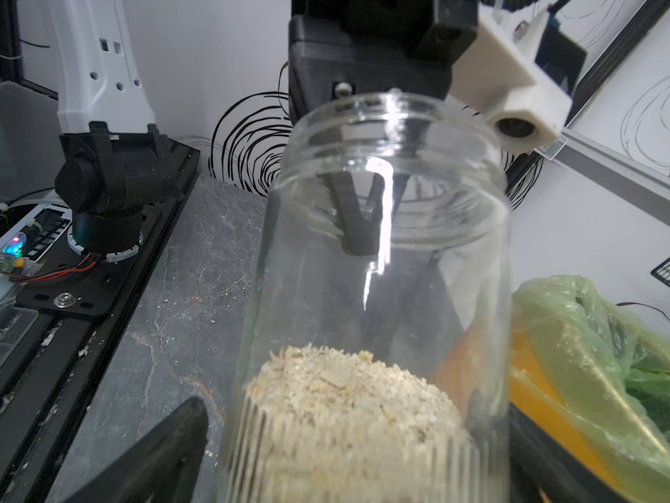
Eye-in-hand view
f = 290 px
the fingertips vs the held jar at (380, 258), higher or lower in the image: lower
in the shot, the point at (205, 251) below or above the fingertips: above
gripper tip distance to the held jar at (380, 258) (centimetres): 6
